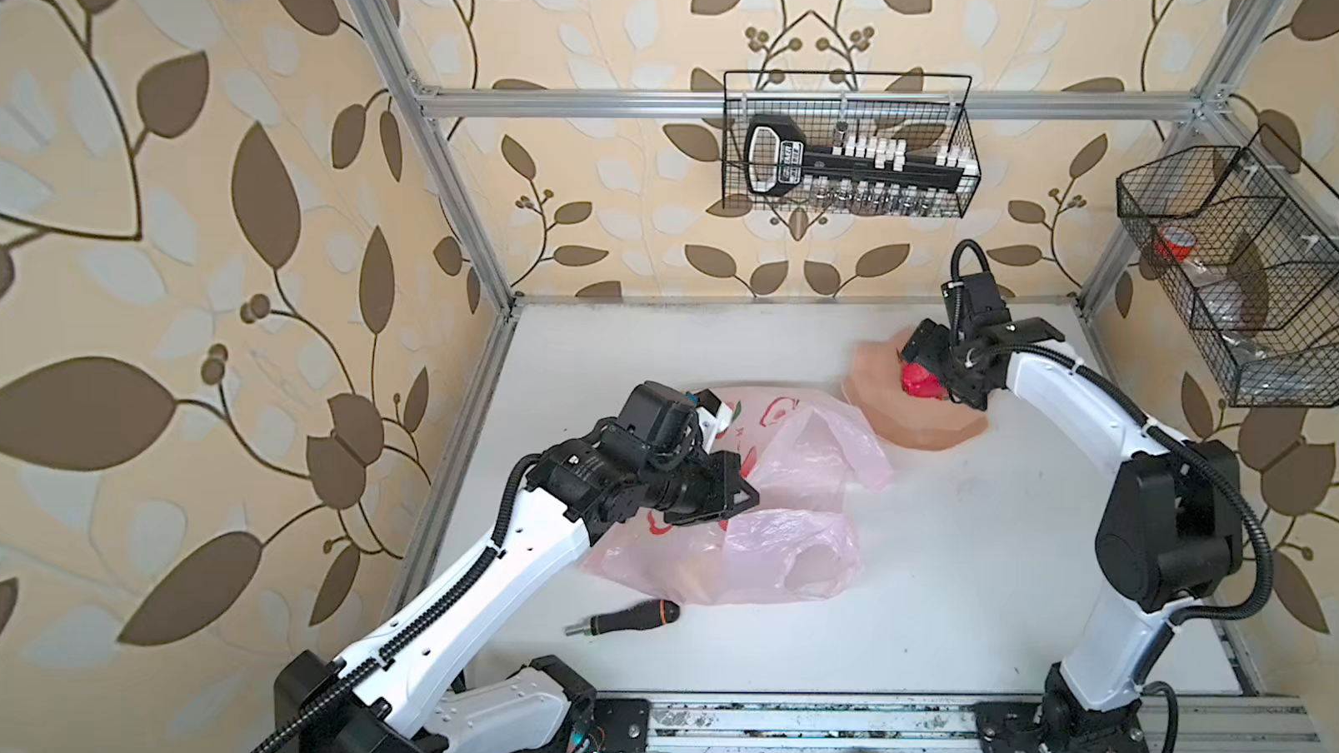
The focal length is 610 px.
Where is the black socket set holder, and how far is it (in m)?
(779, 159), 0.855 m
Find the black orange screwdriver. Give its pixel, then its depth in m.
(646, 615), 0.820 m
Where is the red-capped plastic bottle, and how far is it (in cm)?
(1244, 334), 86.9 cm
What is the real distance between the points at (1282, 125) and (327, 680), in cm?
116.1
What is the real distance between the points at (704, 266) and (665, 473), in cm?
66.5
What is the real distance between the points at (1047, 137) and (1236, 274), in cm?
34.1
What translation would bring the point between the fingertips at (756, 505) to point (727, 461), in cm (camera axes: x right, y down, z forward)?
-3.1, -6.6, -8.2
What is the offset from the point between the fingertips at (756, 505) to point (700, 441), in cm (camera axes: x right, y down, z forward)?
-5.9, -8.7, -8.8
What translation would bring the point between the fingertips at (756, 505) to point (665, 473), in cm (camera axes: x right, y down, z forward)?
-9.1, -5.9, -11.9
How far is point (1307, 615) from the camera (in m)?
0.774
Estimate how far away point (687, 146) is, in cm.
100.7
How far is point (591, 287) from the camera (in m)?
1.250
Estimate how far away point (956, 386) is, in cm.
82.6
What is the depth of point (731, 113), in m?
0.926
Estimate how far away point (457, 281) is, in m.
1.122
